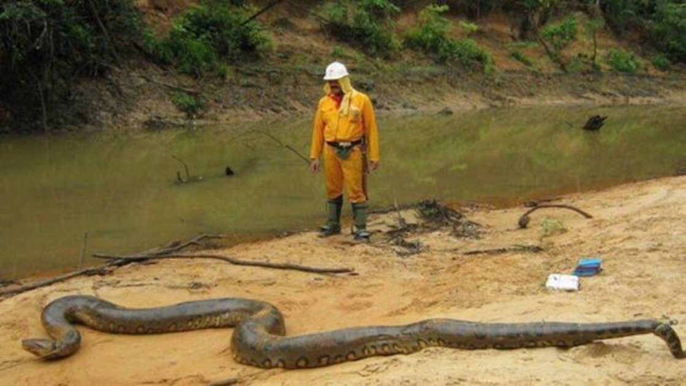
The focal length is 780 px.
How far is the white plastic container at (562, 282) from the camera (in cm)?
705.5
